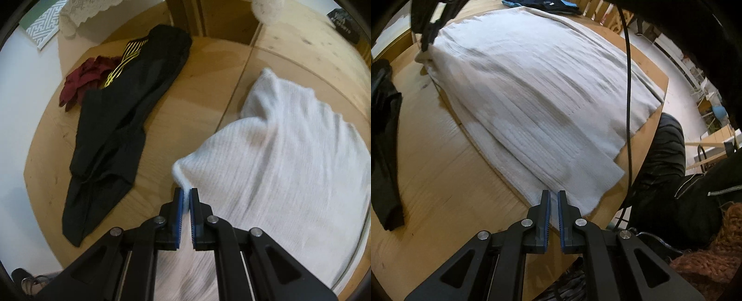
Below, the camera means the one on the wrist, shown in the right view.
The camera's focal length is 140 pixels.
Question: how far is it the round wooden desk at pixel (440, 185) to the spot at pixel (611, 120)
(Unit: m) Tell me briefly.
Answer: 0.225 m

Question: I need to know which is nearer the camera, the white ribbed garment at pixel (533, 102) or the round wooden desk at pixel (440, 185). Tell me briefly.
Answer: Closer: the round wooden desk

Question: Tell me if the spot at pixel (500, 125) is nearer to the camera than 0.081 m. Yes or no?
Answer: No.

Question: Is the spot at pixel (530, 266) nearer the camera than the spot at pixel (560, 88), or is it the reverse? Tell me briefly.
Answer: The spot at pixel (530, 266).

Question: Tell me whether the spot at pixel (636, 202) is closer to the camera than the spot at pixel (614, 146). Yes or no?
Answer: No.

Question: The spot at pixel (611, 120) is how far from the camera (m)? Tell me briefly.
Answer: The spot at pixel (611, 120) sits about 0.182 m away.

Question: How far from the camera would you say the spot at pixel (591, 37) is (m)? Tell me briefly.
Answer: About 0.263 m.

